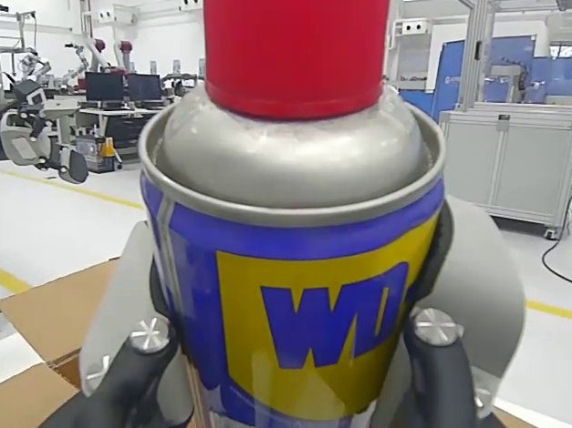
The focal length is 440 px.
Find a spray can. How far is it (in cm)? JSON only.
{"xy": [293, 192], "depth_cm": 7.2}
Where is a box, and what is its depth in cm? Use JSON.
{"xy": [54, 315], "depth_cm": 51.2}
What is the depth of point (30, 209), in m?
3.502
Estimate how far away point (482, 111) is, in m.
3.294
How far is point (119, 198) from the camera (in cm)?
388.7
